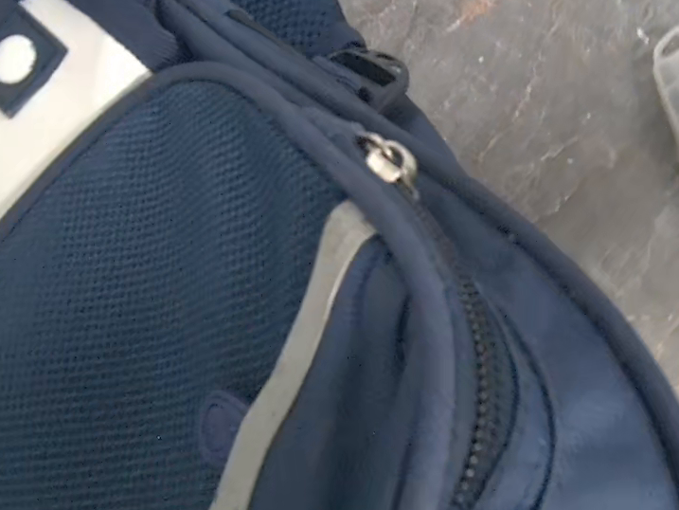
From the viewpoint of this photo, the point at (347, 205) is 123 mm away.
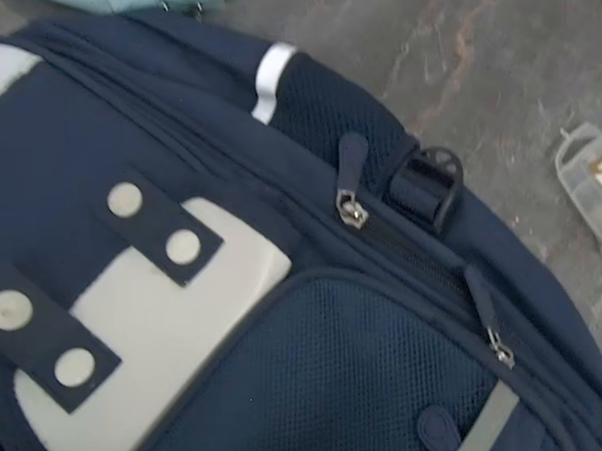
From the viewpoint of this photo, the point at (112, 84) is 298 mm away.
